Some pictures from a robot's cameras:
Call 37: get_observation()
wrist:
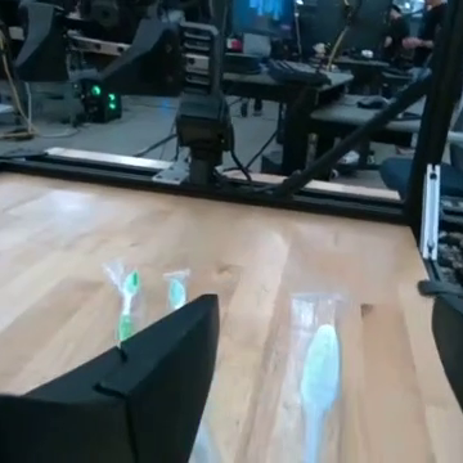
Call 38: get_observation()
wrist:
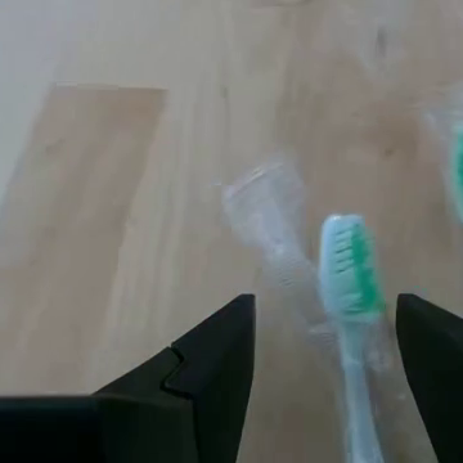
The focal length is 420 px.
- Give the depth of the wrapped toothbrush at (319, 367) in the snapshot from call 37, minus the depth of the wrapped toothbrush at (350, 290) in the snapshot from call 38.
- 25.1 centimeters
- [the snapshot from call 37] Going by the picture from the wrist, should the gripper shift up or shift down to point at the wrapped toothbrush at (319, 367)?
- Down
